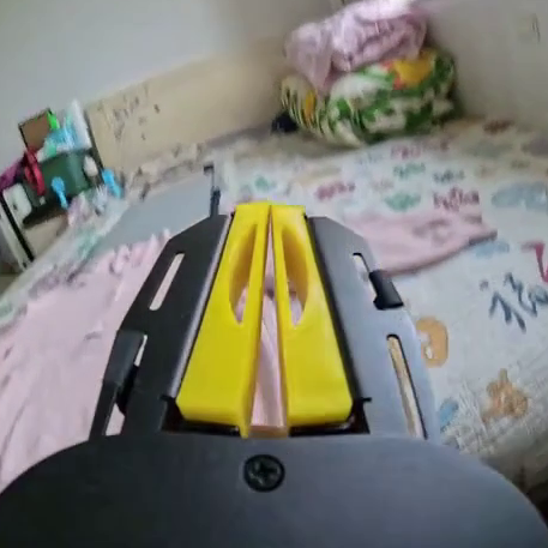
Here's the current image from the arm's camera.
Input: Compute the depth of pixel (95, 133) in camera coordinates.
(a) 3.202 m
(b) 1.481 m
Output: (a) 3.202 m
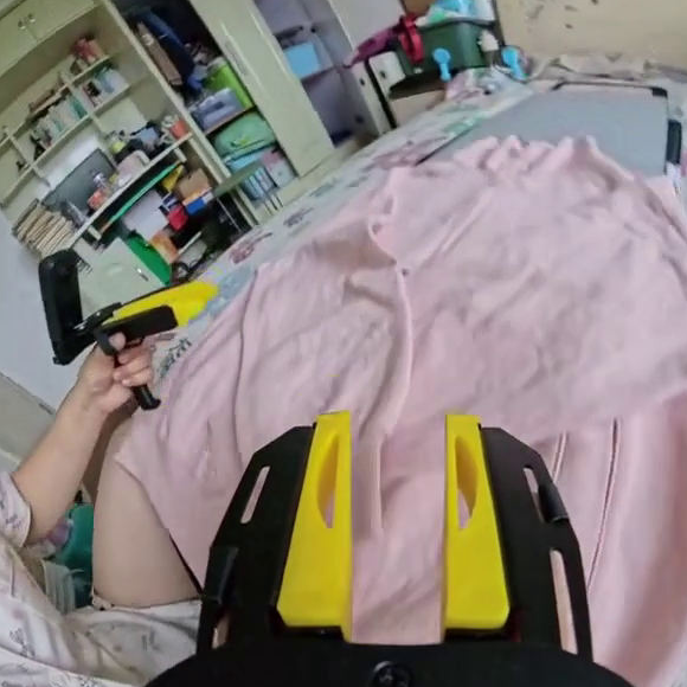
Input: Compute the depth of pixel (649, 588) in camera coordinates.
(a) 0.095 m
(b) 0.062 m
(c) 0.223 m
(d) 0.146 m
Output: (d) 0.146 m
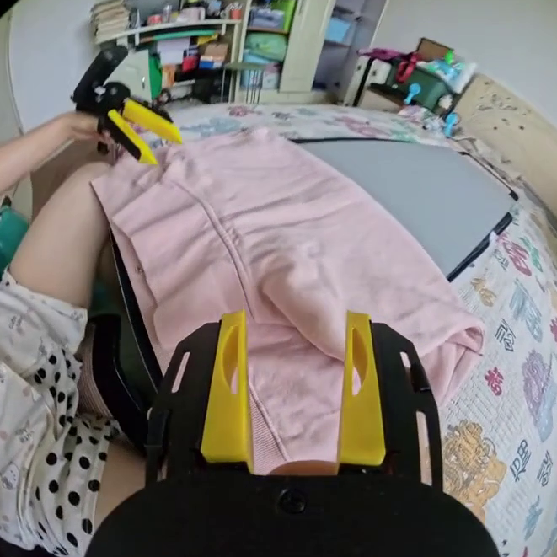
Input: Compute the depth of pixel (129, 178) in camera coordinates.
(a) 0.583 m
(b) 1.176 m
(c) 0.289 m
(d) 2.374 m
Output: (a) 0.583 m
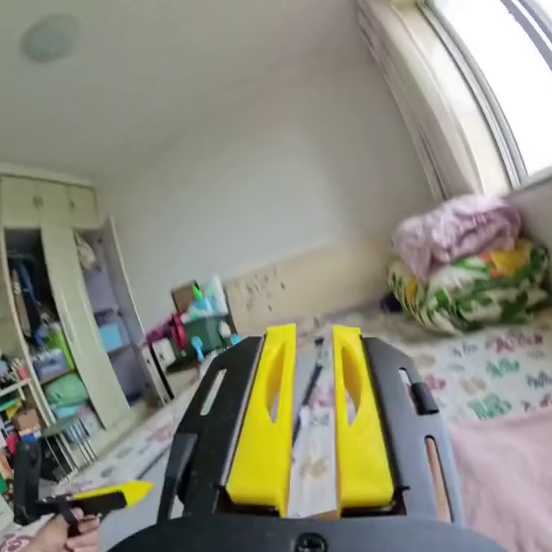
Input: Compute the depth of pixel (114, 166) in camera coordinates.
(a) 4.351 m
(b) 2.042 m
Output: (a) 4.351 m
